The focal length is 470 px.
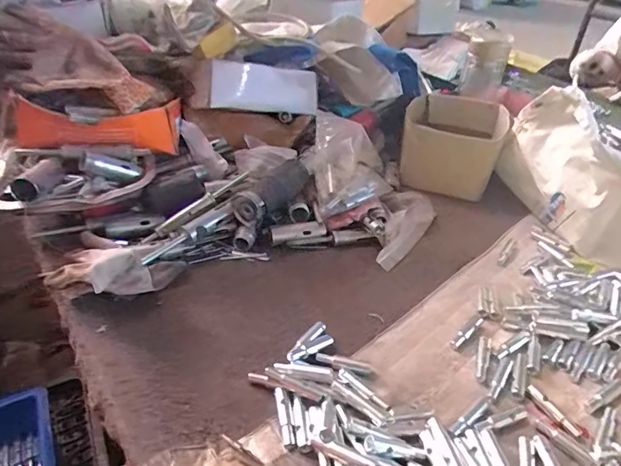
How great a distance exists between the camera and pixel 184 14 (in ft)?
2.117

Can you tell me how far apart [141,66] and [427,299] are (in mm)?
521

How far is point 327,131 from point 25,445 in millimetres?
569

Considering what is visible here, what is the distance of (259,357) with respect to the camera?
1.417ft

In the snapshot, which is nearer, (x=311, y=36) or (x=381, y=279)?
(x=381, y=279)

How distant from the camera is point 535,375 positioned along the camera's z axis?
0.438m

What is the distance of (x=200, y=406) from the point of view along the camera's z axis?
0.383m

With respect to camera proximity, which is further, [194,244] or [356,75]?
[356,75]

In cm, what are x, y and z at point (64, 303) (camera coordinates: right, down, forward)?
(-24.5, 7.0, 46.5)

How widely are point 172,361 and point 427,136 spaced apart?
48.0cm

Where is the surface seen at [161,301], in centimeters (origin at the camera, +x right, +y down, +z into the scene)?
(-15.3, 7.0, 48.1)

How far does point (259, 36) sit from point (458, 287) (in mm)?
452

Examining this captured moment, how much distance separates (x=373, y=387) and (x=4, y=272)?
116.5 cm

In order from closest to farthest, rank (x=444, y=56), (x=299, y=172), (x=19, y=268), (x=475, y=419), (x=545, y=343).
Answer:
(x=475, y=419) < (x=545, y=343) < (x=299, y=172) < (x=444, y=56) < (x=19, y=268)

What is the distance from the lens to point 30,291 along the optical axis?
1.205m

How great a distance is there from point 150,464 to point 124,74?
0.449 meters

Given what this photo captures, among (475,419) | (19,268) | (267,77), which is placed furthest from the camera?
(19,268)

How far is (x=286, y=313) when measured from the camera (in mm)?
485

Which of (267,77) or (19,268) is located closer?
(267,77)

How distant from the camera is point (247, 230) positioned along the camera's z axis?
0.565 m

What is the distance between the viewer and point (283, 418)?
1.219 feet

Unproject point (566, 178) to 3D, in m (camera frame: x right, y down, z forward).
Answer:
(0.320, -0.069, 0.583)

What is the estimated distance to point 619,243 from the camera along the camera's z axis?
1.868 feet
